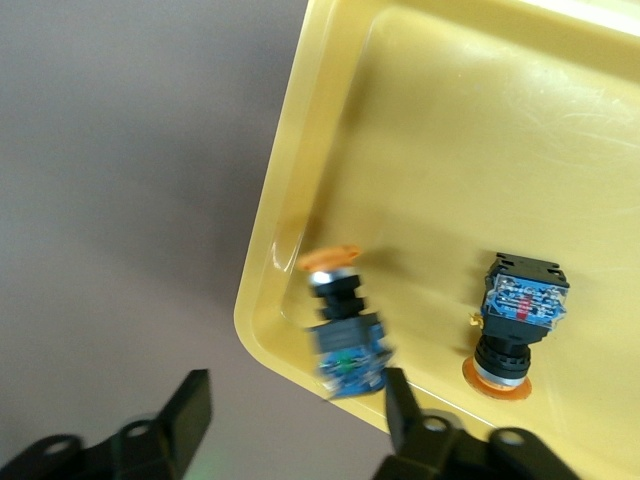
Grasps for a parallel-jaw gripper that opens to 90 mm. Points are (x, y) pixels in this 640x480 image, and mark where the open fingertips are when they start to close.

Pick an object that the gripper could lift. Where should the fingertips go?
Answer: [[452, 309], [556, 332]]

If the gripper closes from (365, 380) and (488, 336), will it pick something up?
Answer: No

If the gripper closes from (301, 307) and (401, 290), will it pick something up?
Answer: Yes

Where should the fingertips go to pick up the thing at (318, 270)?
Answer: [[311, 317], [397, 303]]

